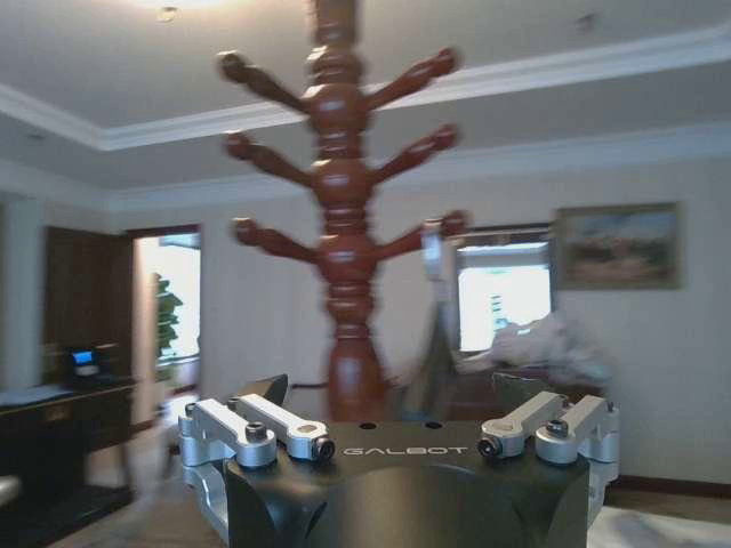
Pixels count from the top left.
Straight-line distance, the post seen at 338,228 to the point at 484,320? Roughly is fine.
293 centimetres or so.
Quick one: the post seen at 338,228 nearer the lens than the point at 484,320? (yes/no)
Yes
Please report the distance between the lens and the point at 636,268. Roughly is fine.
Depth: 304 centimetres.
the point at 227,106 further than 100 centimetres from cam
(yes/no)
Yes
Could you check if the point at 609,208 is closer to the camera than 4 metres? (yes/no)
Yes
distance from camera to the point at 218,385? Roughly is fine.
It's 395 centimetres away.
